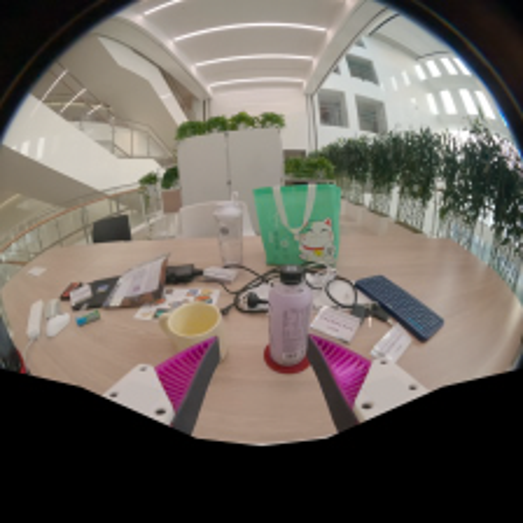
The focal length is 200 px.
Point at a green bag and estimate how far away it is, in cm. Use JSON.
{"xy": [297, 225], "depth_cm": 59.6}
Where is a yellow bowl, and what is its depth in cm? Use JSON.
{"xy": [194, 318], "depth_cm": 35.5}
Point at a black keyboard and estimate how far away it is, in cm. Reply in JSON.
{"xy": [400, 307], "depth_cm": 40.2}
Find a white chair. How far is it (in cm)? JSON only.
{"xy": [208, 222], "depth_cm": 107.3}
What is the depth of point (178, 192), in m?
2.92
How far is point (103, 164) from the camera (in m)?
3.02
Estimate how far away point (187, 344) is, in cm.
28.3
